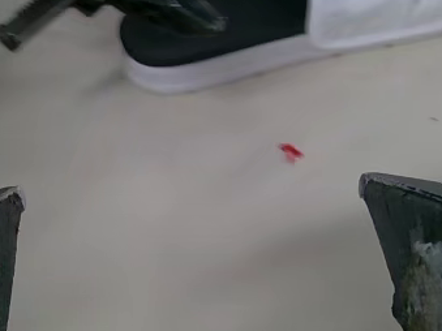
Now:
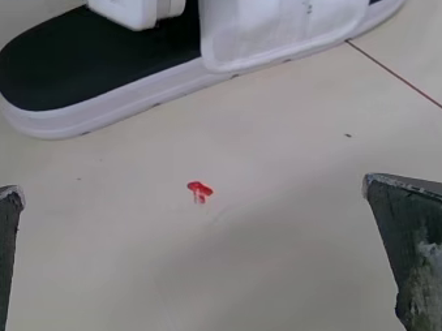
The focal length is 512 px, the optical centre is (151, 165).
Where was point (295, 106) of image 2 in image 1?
[389, 88]
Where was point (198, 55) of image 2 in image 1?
[304, 32]
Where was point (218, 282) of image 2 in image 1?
[298, 230]
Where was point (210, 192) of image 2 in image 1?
[300, 155]
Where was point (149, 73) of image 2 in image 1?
[256, 44]
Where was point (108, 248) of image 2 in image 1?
[205, 190]
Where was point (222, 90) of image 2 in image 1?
[321, 67]
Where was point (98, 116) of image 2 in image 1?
[205, 77]
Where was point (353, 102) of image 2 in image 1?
out of view
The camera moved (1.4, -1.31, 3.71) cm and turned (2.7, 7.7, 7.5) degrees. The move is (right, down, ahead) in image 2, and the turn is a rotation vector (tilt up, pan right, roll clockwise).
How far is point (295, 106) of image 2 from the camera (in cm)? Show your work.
Same point in image 1: (389, 88)
Lens distortion: small
Corrected for the turn = (389, 88) rotated by (-2.7, -7.7, -7.5) degrees = (299, 91)
Parallax in y = 91 - 106 = -15 px
Pixels from centre = 91 - 165 = -74 px
Depth = (focal length * move down - pixels from centre * move ahead) / parallax = (512 * (-1.31) - (-74) * 3.71) / (-15) = (-670.72 - (-274.54)) / (-15) = -396.18 / (-15) = 26.4 cm
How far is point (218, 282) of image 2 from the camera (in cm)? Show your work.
Same point in image 1: (298, 230)
Lens distortion: small
Corrected for the turn = (298, 230) rotated by (-2.7, -7.7, -7.5) degrees = (235, 237)
Parallax in y = 237 - 282 = -45 px
Pixels from centre = 237 - 165 = 72 px
Depth = (focal length * move down - pixels from centre * move ahead) / parallax = (512 * (-1.31) - 72 * 3.71) / (-45) = (-670.72 - 267.12) / (-45) = -937.84 / (-45) = 20.8 cm
